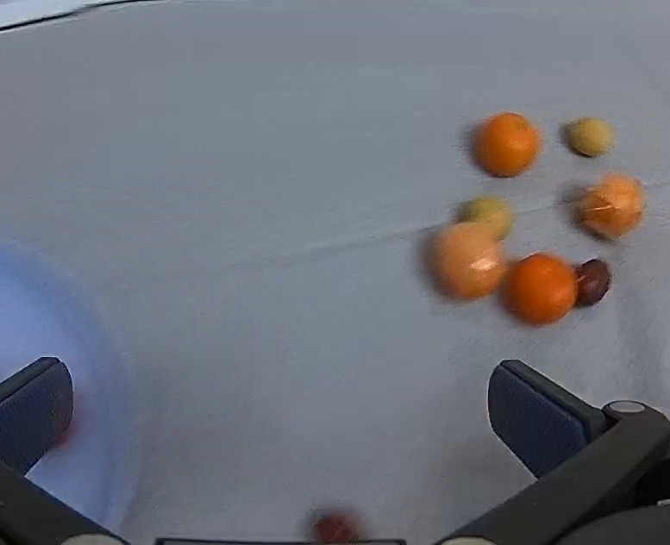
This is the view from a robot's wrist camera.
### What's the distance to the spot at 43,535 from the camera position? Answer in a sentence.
The camera is 62 mm from the spot at 43,535.

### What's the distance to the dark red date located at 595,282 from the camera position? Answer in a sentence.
The camera is 331 mm from the dark red date located at 595,282.

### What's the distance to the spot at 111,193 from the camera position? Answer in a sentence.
The camera is 329 mm from the spot at 111,193.

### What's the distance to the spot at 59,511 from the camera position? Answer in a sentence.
The camera is 67 mm from the spot at 59,511.

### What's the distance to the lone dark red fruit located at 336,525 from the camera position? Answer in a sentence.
The camera is 267 mm from the lone dark red fruit located at 336,525.

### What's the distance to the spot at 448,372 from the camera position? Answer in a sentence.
The camera is 312 mm from the spot at 448,372.

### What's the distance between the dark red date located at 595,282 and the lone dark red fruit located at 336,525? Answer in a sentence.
I get 186 mm.

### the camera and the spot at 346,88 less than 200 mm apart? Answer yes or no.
no

